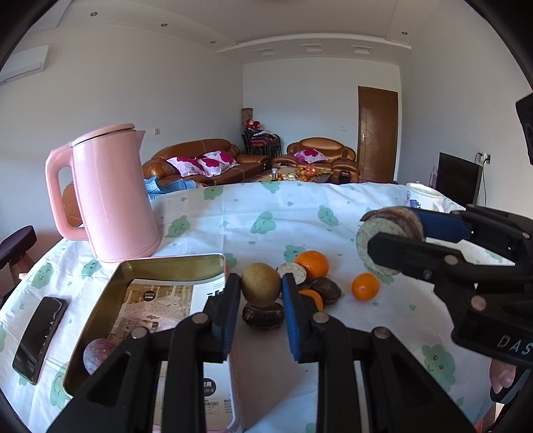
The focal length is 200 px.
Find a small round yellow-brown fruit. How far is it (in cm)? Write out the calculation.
Position in the image: (260, 280)
Endpoints: (261, 263), (261, 307)
Size in pixels = 307 − 263 = 44 px
Physical size ≈ 2.6 cm
Distance = focal length × physical size / size in pixels = 200 × 2.6 / 44 = 11.8 cm
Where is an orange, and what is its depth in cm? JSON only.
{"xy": [365, 286], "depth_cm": 21.1}
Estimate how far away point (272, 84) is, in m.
3.718
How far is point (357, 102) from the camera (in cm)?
325.6
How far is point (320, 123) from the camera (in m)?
3.729
